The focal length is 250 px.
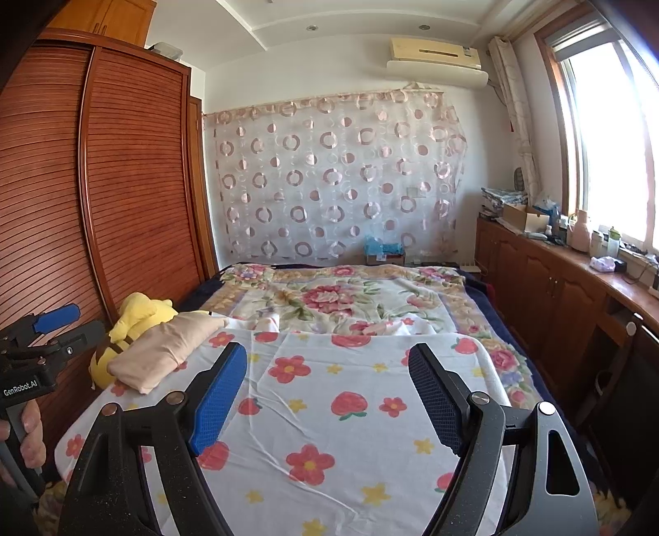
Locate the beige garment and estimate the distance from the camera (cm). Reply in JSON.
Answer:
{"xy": [165, 351], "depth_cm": 38.9}

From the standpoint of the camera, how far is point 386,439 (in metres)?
0.246

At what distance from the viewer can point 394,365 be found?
14.32 inches

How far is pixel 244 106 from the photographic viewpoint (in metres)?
1.752

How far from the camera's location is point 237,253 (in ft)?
7.394

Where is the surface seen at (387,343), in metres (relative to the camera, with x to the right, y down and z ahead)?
(0.103, 0.103, 0.419)

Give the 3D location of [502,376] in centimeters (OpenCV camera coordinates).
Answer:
(52.3, 28.0, 59.1)

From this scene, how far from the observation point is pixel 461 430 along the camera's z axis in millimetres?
61

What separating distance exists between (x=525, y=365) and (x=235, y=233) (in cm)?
226.5

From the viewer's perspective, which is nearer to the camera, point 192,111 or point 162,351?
point 162,351

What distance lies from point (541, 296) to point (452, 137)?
4.527 feet

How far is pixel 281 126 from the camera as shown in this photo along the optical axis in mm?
1792

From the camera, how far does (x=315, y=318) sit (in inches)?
39.39

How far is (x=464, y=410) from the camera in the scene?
66 mm

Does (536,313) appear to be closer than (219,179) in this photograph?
Yes

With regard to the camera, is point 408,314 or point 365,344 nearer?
point 365,344

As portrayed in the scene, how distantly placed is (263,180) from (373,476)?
2.139 metres

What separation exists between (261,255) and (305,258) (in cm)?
40.1
